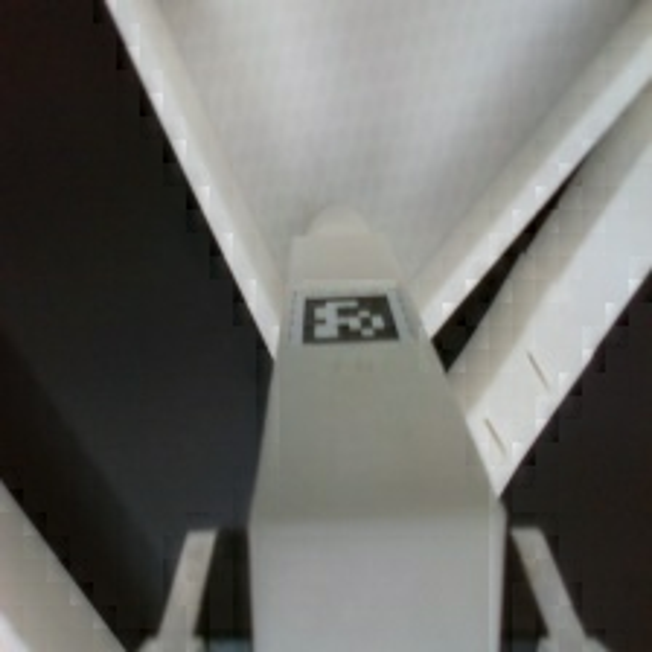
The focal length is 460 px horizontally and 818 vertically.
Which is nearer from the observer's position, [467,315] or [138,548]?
[467,315]

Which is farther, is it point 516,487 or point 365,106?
point 516,487

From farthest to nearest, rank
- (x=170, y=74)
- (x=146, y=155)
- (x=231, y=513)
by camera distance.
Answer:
(x=231, y=513), (x=146, y=155), (x=170, y=74)

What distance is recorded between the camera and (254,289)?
16.7 cm

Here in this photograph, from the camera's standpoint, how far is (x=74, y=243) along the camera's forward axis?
0.638 ft

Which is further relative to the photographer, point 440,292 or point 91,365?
point 91,365

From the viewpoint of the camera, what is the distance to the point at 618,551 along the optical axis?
8.13 inches

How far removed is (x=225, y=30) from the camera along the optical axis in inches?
7.04

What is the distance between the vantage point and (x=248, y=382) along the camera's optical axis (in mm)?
201

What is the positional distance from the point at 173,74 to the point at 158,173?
0.03m

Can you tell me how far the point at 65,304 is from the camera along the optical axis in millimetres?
199

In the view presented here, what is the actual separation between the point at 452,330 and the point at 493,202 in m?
0.03

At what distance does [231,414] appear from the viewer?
0.20 m

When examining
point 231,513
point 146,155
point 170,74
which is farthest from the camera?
point 231,513

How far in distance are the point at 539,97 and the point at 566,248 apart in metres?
0.04

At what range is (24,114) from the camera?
18.7cm

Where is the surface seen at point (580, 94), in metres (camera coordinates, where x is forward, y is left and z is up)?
(0.173, -0.094, 0.048)

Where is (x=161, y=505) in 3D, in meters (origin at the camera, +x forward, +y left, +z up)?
(0.212, 0.078, -0.048)

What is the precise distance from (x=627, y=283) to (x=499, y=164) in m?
0.05

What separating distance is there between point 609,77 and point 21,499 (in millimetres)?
266

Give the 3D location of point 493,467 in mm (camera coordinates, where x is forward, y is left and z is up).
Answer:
(171, -60, -31)

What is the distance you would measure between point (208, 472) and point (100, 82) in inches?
4.02

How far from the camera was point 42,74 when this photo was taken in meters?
0.18
